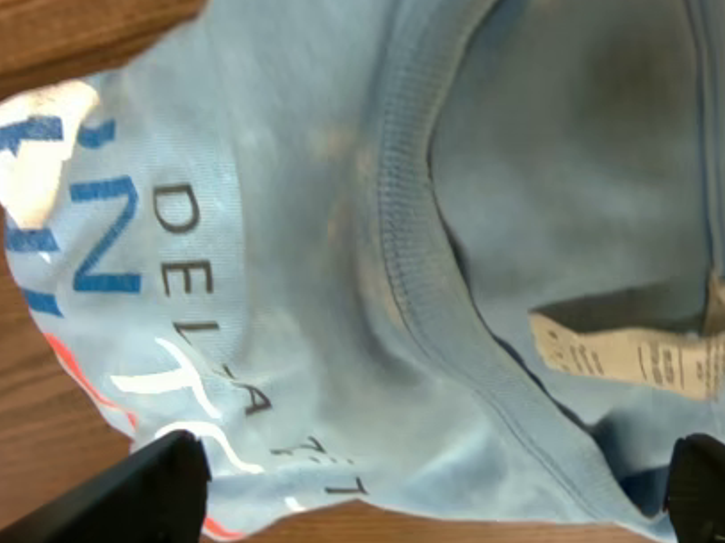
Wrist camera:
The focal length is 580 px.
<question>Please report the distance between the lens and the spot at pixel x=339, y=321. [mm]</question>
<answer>~143 millimeters</answer>
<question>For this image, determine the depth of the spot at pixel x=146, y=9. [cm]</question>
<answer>~18.1 centimeters</answer>
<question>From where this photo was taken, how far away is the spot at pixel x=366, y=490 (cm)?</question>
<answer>~18.7 centimeters</answer>
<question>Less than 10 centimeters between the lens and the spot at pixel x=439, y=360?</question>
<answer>no</answer>
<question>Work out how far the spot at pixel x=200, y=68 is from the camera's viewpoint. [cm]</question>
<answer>~13.7 centimeters</answer>
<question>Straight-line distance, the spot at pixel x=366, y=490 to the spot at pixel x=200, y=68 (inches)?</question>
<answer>~5.2 inches</answer>
